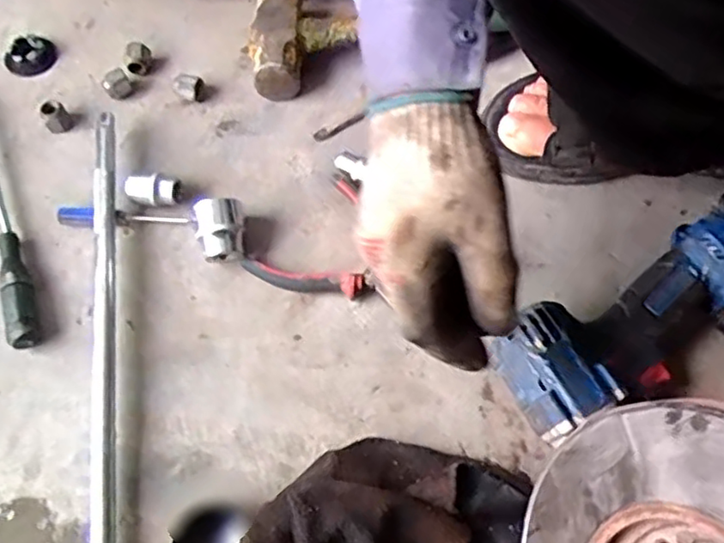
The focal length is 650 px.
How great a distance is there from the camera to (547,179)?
21.79 inches

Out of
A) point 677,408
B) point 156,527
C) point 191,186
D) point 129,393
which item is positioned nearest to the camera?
point 677,408

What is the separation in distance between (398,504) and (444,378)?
0.113m

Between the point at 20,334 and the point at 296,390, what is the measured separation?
0.704ft

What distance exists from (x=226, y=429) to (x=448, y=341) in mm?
214

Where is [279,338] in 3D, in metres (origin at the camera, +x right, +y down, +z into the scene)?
(-0.065, 0.053, 0.505)

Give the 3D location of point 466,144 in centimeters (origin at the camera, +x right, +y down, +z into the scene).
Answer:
(5.3, -6.3, 32.6)

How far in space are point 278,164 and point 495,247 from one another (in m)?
0.299

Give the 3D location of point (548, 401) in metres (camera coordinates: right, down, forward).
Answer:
(0.122, 0.085, 0.421)

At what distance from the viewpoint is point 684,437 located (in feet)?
1.008

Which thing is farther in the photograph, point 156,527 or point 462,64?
point 156,527

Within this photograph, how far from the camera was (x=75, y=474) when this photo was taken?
460 mm

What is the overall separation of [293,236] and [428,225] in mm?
238

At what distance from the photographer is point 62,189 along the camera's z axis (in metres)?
0.553

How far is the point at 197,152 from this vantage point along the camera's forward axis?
0.583 m

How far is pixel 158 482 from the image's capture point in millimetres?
456

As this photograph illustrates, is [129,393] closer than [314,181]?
Yes

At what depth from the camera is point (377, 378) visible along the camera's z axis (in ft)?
1.596

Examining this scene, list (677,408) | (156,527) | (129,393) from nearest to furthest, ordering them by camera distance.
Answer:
(677,408) → (156,527) → (129,393)

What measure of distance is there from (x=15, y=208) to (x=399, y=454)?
37.7cm

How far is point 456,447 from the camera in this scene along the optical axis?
46.4 centimetres

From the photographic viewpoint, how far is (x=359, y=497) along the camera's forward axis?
0.407m

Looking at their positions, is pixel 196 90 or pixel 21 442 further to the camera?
pixel 196 90
